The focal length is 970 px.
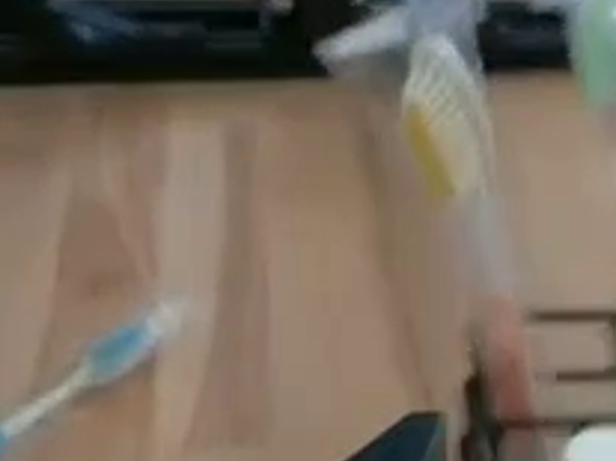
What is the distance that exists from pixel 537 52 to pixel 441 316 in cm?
24.3

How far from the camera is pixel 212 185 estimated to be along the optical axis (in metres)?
0.489

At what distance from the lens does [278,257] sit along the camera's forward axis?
17.35 inches

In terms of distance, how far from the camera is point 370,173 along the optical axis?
1.619 feet

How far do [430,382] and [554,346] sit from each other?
0.055 meters

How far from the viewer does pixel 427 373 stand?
1.232 ft

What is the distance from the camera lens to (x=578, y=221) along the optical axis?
454mm

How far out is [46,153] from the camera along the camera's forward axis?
1.686ft

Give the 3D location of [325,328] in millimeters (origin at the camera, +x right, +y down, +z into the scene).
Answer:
(8, 40, 400)

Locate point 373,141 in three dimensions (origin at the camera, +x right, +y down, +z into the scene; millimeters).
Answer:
(36, -47, 518)

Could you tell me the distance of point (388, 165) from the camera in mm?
501

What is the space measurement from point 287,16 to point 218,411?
27.8 centimetres

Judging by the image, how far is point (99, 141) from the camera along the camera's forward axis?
1.719 ft

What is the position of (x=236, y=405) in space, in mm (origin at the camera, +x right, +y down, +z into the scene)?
(-25, 64, 368)

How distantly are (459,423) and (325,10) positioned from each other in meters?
0.289

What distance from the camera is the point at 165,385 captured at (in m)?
0.379

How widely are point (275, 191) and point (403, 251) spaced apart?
76 millimetres

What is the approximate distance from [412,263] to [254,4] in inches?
9.66
